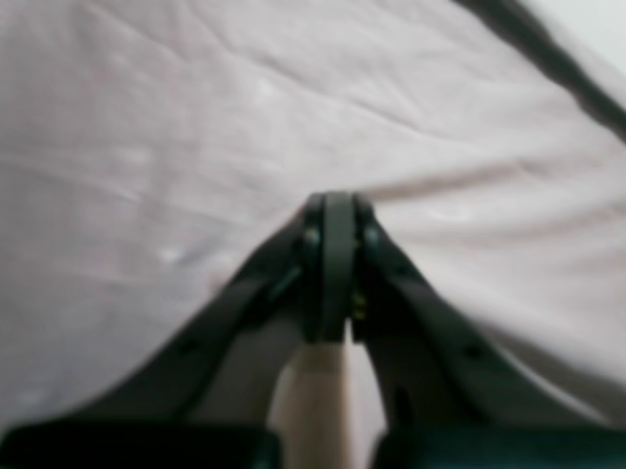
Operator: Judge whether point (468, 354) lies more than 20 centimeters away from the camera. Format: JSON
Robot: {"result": false}
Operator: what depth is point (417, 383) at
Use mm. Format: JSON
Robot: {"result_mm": 70}
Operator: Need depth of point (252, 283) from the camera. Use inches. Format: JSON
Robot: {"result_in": 3.3}
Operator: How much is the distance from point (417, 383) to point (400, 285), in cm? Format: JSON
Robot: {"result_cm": 2.1}
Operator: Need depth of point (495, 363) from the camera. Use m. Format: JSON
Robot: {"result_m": 0.061}
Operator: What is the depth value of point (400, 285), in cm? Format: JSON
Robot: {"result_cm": 8.1}
